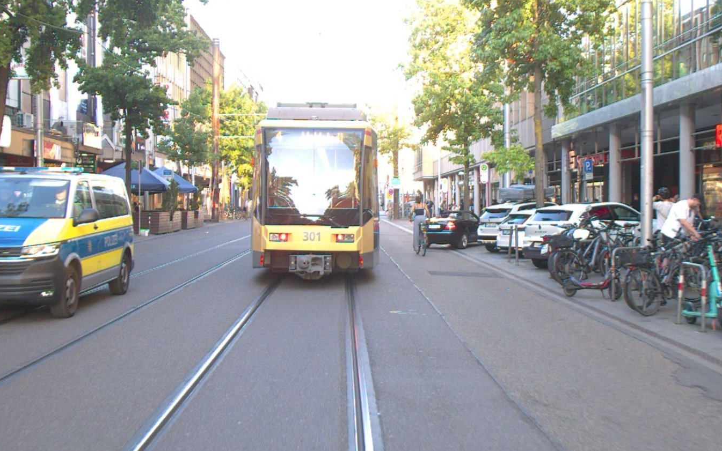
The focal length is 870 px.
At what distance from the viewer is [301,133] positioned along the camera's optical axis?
52.5 ft

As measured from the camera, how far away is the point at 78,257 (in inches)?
473

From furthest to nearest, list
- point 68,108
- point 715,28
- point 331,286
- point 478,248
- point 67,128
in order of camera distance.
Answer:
point 68,108
point 67,128
point 478,248
point 715,28
point 331,286

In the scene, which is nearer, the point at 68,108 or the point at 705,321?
the point at 705,321

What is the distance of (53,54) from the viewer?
84.7 feet

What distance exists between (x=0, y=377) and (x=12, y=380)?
0.35 metres

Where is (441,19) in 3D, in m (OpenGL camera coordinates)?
(3.53, 8.60, -37.60)

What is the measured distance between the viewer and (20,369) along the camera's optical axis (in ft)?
27.5

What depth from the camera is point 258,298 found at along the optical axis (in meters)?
14.1

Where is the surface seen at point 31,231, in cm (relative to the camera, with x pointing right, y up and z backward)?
(-438, -8, -1158)

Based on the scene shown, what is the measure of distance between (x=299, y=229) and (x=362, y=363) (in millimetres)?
6995

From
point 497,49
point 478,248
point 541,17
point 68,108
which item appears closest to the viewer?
point 497,49

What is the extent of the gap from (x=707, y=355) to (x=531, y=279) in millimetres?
9587

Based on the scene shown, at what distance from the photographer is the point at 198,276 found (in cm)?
1846

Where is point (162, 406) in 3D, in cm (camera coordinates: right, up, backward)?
(-154, -134, -682)

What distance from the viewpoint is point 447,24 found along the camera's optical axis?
37745 millimetres

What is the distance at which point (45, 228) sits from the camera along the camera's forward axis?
11.7 m

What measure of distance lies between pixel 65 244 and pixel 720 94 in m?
16.7

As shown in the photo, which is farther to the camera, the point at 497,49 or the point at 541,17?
the point at 541,17

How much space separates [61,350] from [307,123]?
7.78m

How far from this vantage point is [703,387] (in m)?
7.85

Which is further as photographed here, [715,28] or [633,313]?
[715,28]

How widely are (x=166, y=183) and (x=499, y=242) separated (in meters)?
22.5
